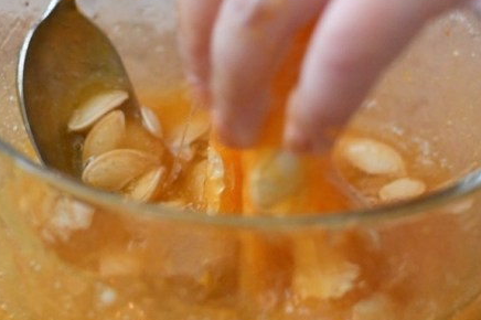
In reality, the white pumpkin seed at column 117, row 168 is 1 cm wide.
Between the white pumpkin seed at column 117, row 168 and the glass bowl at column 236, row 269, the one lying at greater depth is the white pumpkin seed.
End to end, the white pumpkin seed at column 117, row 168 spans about 2 cm.
